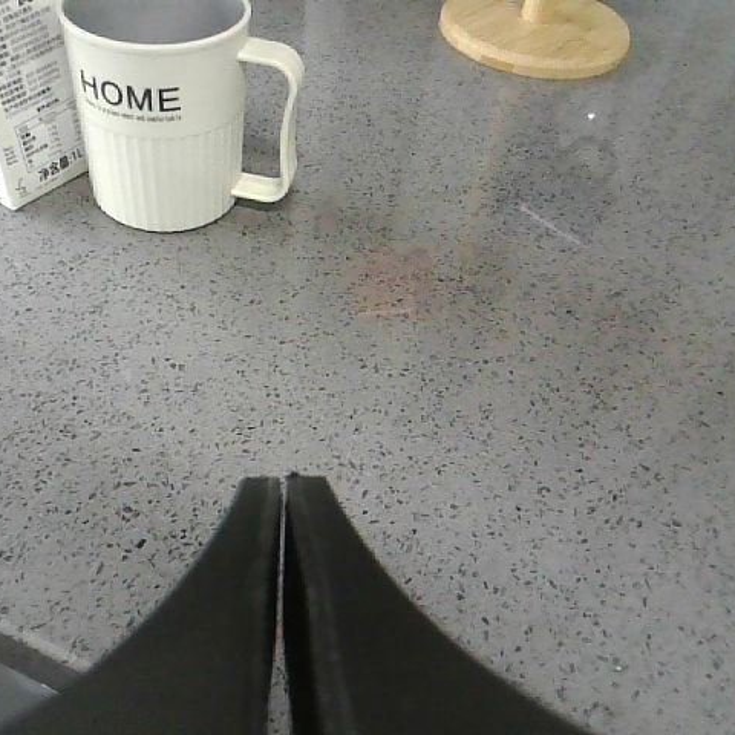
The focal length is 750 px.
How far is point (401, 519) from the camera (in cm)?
26.4
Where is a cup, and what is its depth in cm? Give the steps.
Location: (156, 72)
Edges: (80, 115), (294, 115)
Apparent size = 294 - 80 = 214 px
True size ~ 9.5 cm
Distance = focal length * true size / apparent size = 750 * 9.5 / 214 = 33.3 cm
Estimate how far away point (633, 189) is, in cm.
42.1
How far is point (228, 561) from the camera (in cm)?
8.7
